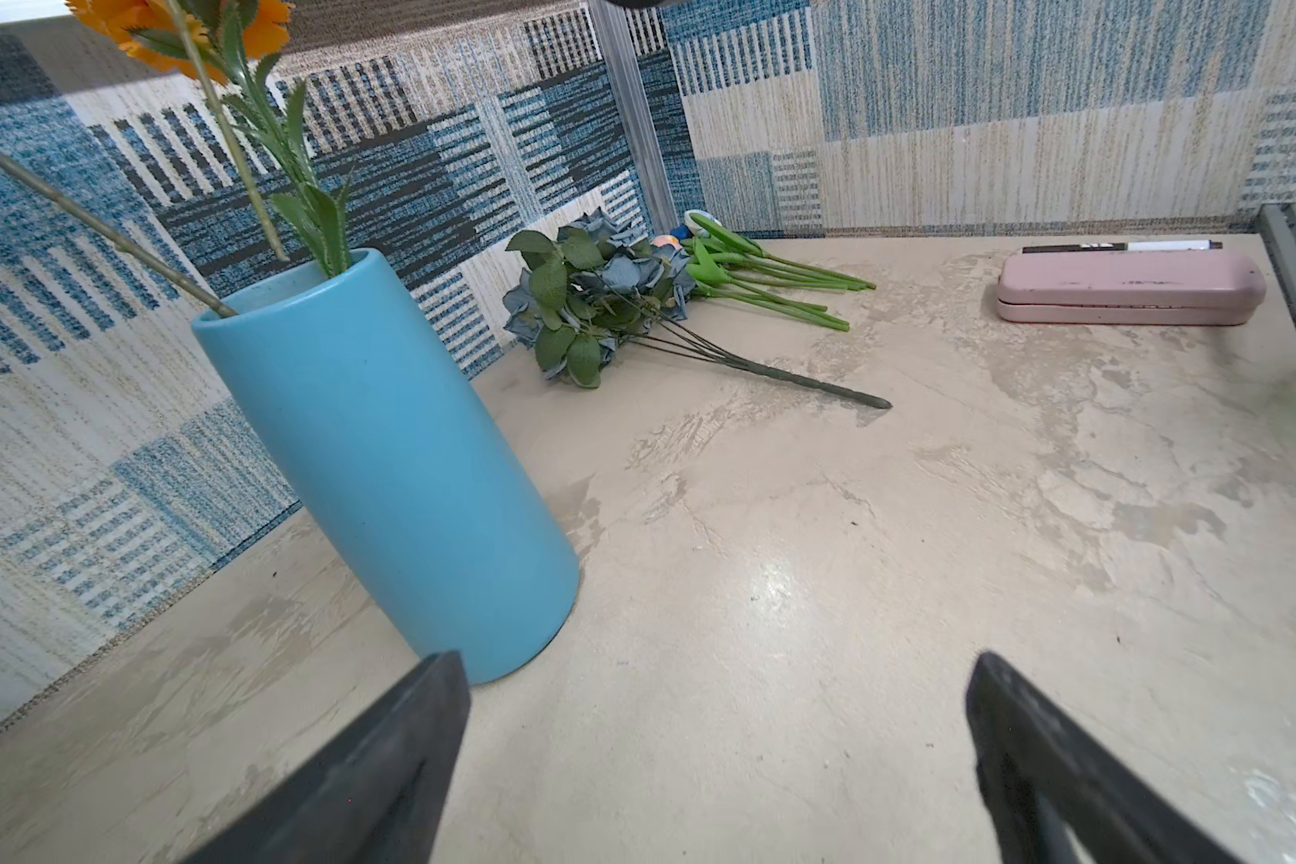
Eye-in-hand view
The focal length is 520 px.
Input: If the camera had to dodge the blue vase, which way should it dodge, right or left?
A. left
B. right
Output: B.
Input: Relative to the pink case @ column 1076, row 287, is steering to the left a move toward or away from it?
A. toward
B. away from
Output: B.
